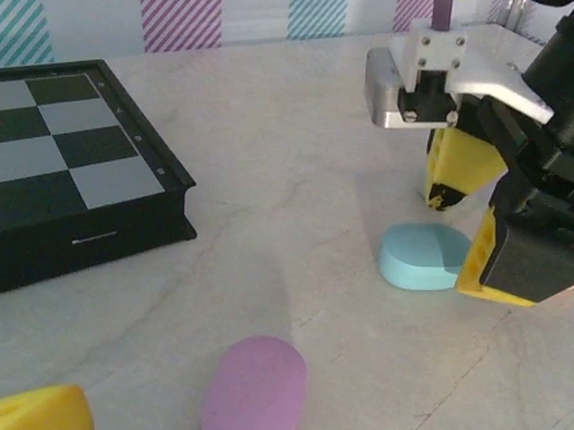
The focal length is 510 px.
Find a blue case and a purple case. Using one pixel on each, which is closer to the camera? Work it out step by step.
Blue case: at (419, 258), depth: about 30.0 cm
Purple case: at (253, 407), depth: about 20.9 cm
Comparison: 20.9 < 30.0
Answer: purple case
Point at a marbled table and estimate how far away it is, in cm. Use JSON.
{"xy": [325, 169], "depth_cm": 40.2}
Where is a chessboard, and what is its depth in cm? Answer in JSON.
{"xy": [40, 169], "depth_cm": 28.1}
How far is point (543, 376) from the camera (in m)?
0.277
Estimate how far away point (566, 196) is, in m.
0.226
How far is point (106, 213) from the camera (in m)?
0.268
